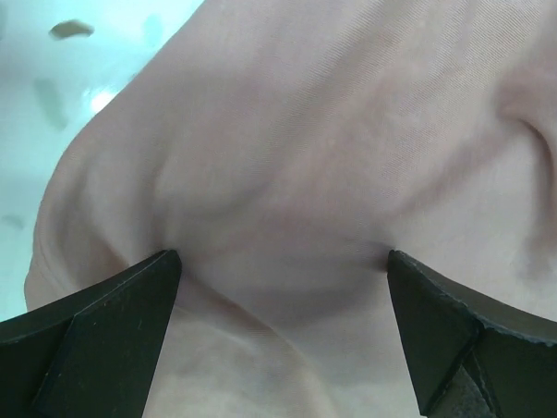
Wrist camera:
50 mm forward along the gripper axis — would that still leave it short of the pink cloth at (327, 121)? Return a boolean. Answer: false
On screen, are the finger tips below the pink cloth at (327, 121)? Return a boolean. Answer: true
